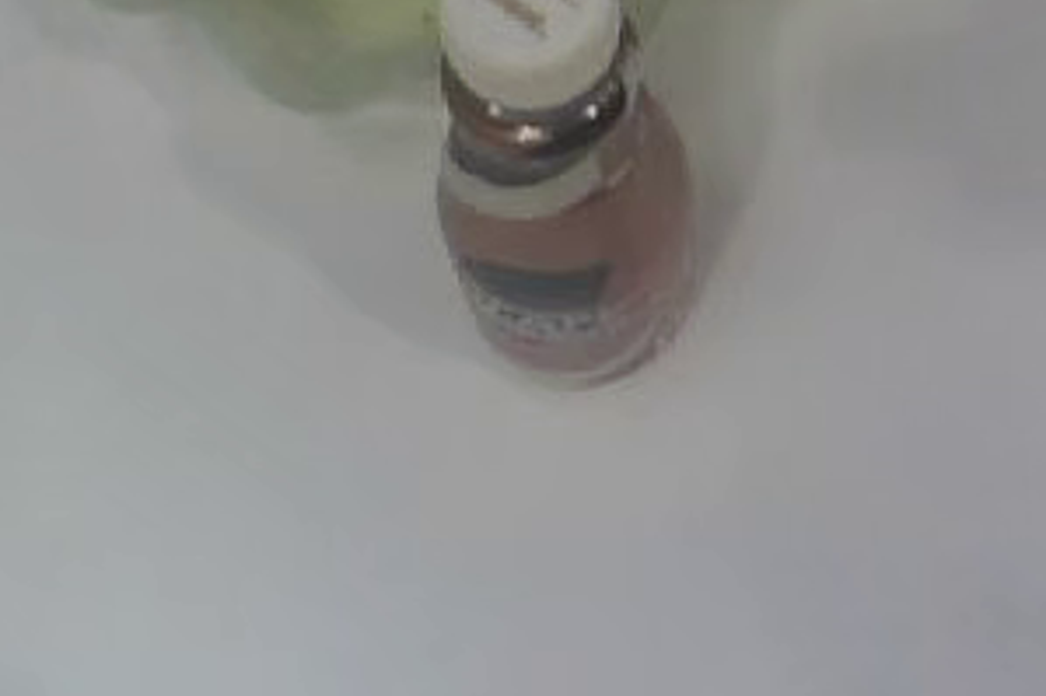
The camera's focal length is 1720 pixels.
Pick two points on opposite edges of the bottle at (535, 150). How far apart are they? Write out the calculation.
Actual size ≈ 5.1 cm
Edges: (446, 150), (680, 150)
Apparent size = 680 - 446 = 234 px
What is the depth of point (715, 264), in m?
0.451
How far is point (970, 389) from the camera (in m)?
0.428
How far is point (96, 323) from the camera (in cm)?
48.7
